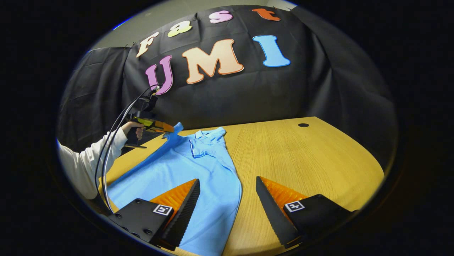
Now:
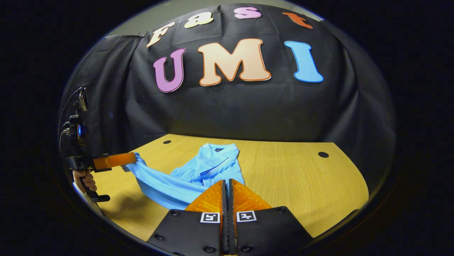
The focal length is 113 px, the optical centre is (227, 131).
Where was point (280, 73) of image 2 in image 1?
[251, 64]
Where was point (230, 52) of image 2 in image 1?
[208, 53]
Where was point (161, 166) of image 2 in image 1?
hidden
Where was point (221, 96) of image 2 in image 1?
[206, 90]
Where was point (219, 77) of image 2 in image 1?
[202, 75]
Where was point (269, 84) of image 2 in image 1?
[243, 74]
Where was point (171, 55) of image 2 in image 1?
[160, 62]
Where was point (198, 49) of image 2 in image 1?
[182, 54]
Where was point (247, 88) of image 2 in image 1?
[226, 80]
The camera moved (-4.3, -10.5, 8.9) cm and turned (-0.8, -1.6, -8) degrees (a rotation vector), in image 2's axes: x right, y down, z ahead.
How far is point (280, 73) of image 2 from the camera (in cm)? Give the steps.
Match in image 1: (251, 64)
Lens distortion: too large to triangulate
Depth: about 43.5 cm
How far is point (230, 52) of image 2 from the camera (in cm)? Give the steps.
Match in image 1: (208, 53)
Lens distortion: too large to triangulate
Depth: about 45.5 cm
